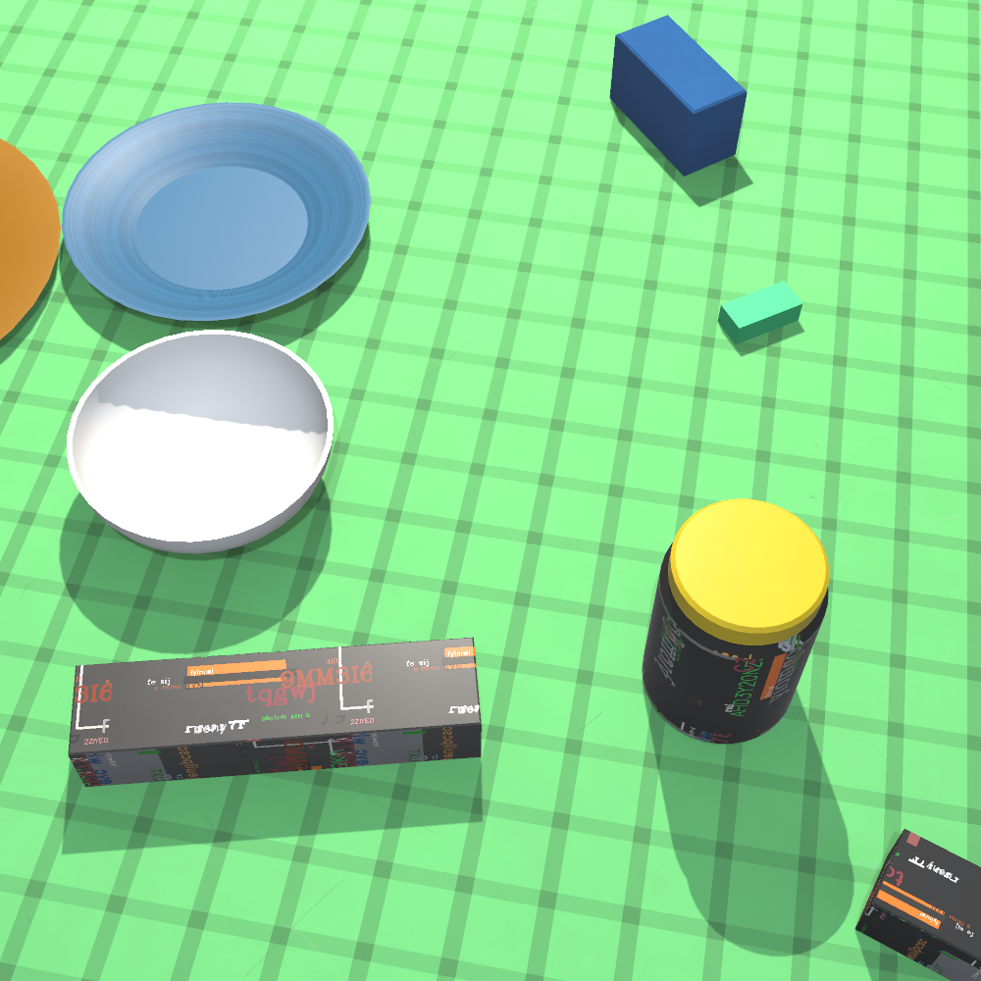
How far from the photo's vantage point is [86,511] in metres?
0.816

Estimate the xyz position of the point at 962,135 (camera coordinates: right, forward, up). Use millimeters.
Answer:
(322, 996, 241)

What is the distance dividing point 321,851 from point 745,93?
0.546 metres

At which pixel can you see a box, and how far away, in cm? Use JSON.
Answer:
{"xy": [275, 711], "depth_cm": 70.4}

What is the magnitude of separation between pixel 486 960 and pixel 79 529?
1.073ft

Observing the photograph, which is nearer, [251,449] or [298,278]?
[251,449]

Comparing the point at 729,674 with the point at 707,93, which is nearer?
the point at 729,674

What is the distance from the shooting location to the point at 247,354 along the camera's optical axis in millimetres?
835

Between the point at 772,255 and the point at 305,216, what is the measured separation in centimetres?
30.0

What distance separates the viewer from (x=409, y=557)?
0.800 meters

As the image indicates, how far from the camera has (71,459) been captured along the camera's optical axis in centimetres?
77.7

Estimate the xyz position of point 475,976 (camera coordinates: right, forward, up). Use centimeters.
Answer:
(-0.7, 67.1, -22.3)

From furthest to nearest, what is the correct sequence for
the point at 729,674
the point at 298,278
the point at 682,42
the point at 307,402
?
the point at 682,42 > the point at 298,278 > the point at 307,402 > the point at 729,674

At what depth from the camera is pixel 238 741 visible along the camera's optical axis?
696mm

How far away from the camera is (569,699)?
752mm

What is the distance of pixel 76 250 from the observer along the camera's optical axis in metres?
0.900

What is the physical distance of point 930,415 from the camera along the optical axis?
33.80 inches

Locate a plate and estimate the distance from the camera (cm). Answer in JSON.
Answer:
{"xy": [216, 211], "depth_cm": 94.4}

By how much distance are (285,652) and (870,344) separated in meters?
0.408
